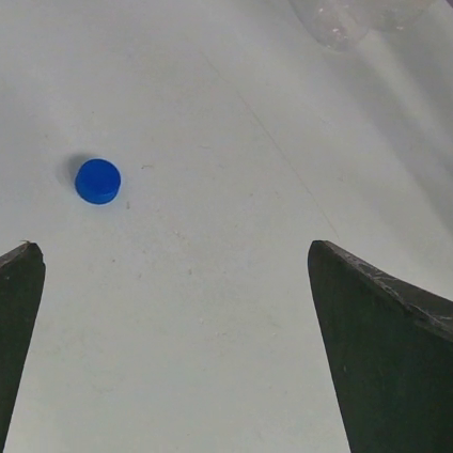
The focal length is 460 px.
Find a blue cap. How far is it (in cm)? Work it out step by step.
Position in the image: (98, 174)
Endpoints: (78, 171), (118, 191)
Size in pixels = sqrt((118 - 78)^2 + (191 - 171)^2) = 45 px
Real size ≈ 3.0 cm
Distance = focal length * real size / size in pixels = 460 * 3.0 / 45 = 30.7 cm
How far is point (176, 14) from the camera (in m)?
0.430
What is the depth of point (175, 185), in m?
0.342
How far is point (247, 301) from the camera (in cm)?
31.9
